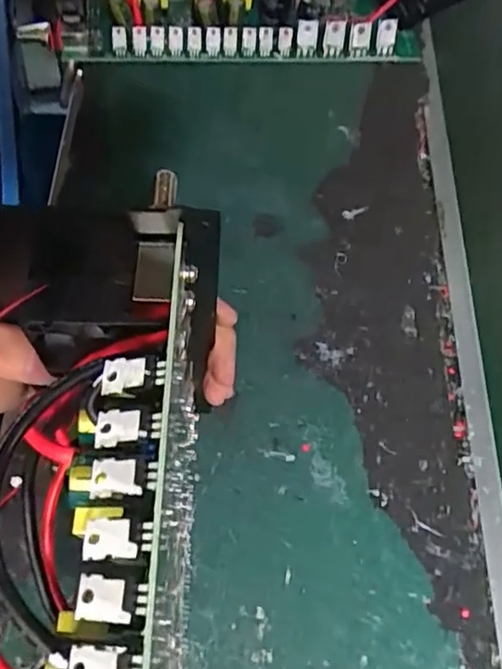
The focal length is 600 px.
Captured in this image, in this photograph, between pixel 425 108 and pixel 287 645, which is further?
pixel 425 108

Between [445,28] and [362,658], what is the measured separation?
20.11 inches

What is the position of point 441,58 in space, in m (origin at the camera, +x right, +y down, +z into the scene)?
(0.177, -0.258, 0.577)

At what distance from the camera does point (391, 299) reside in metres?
0.401

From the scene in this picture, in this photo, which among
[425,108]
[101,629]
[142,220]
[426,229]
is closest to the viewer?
[101,629]

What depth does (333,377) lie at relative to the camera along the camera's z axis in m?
0.371

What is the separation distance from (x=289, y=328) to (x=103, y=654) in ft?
0.870

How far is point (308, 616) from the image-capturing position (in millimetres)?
307

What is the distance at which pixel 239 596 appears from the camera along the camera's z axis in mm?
305

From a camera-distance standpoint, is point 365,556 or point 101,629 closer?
point 101,629

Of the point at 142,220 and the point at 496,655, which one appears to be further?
the point at 496,655

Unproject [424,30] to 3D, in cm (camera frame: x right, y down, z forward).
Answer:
(14.3, -25.2, 51.3)

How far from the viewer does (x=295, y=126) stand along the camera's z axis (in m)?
0.464

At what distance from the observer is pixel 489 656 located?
311 millimetres

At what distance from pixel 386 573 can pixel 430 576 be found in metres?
0.024

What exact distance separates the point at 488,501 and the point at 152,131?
0.377 m

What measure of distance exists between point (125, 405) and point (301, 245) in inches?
10.70

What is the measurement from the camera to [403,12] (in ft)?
1.635

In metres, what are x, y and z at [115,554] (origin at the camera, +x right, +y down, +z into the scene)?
(-0.033, 0.053, 0.143)

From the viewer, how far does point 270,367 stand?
0.364 meters

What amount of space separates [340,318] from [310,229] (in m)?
0.068

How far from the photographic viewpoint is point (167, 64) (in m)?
0.467

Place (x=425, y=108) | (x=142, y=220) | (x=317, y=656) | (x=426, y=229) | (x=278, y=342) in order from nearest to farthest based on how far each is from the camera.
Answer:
(x=142, y=220) < (x=317, y=656) < (x=278, y=342) < (x=426, y=229) < (x=425, y=108)
